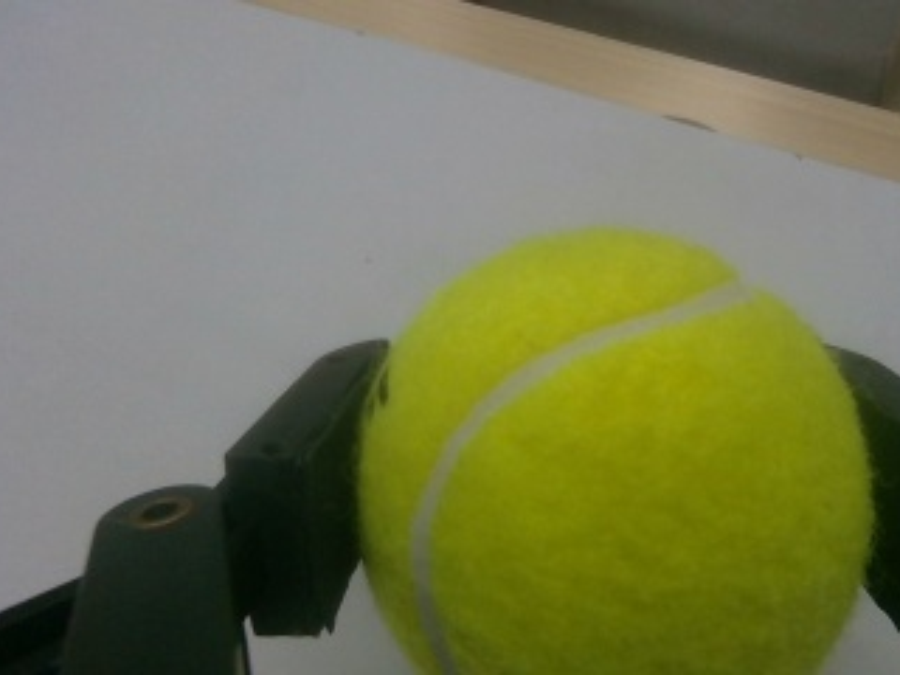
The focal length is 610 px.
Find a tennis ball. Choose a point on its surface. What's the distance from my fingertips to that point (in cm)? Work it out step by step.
Where the fingertips would meet: pixel (584, 372), depth ≈ 11.2 cm
Tennis ball: pixel (617, 504), depth ≈ 5.9 cm
Ahead = object depth - fingertip depth = 5.9 - 11.2 = -5.3 cm
Right of the fingertips ≈ -0.1 cm
Down from the fingertips ≈ 1.0 cm
Total distance = sqrt(ahead^2 + right^2 + down^2) = sqrt((-5.3)^2 + (-0.1)^2 + 1.0^2) = 5.4 cm
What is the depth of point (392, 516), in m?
0.07
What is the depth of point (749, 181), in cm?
23.2
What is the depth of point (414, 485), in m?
0.07
